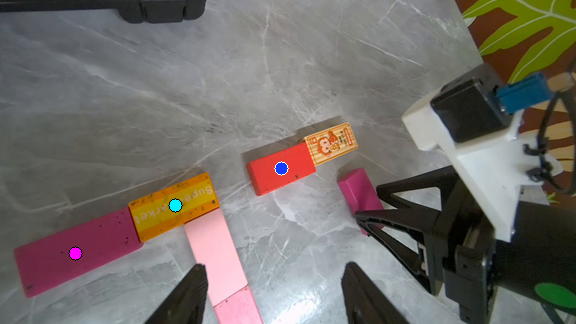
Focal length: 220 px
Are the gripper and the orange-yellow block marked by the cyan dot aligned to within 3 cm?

nope

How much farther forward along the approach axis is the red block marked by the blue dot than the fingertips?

10.9 cm

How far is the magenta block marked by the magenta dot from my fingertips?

13.2 cm

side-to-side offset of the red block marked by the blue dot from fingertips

right 0.7 cm

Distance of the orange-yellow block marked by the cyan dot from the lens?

16.3 cm

